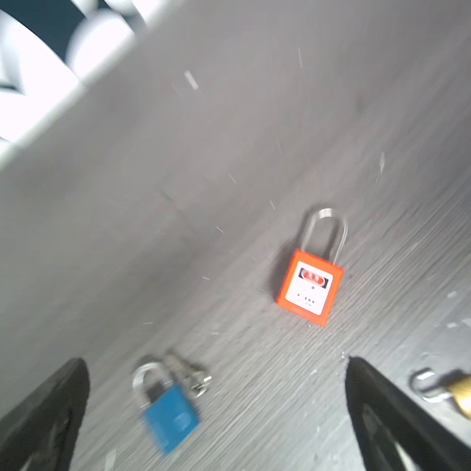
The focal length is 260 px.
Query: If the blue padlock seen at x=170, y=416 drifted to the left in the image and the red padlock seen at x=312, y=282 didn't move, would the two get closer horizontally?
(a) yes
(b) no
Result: (b) no
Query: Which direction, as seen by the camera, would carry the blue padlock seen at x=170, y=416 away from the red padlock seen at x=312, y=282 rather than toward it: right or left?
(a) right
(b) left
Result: (b) left
